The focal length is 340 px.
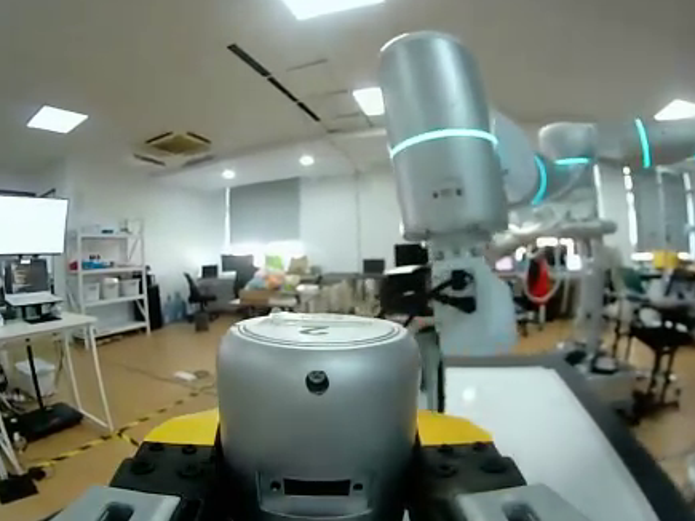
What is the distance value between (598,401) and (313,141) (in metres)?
4.254

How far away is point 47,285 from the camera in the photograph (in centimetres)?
151.6

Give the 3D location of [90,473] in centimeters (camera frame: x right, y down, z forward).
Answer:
(-126.0, 106.8, 106.0)

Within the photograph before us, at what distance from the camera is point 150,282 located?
4637mm

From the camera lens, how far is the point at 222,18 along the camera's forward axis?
171.4 cm

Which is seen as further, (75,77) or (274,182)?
(274,182)

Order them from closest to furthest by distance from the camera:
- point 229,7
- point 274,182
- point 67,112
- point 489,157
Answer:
point 489,157 < point 229,7 < point 67,112 < point 274,182

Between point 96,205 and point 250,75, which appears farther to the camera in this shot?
point 96,205

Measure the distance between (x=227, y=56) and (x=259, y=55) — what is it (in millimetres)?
254

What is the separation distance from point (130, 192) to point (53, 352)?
8.845 ft

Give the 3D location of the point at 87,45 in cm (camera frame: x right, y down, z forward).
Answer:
(-183.6, -158.9, 151.6)

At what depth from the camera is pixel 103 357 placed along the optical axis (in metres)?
2.904

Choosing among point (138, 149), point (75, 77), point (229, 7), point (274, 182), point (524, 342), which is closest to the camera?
point (229, 7)

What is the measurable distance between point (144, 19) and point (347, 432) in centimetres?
254.2

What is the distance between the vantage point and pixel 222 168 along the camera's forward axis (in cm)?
482.7

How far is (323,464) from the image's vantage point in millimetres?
66

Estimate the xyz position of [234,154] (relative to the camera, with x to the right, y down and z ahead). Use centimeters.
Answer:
(-159.9, -152.9, 447.8)

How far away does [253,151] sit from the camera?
14.451 feet

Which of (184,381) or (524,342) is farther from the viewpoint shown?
(524,342)

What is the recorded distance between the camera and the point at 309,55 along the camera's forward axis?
7.676ft

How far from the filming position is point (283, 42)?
6.977ft

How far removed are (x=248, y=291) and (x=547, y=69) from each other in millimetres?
3187

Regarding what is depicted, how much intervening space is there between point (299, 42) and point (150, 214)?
396.7 centimetres
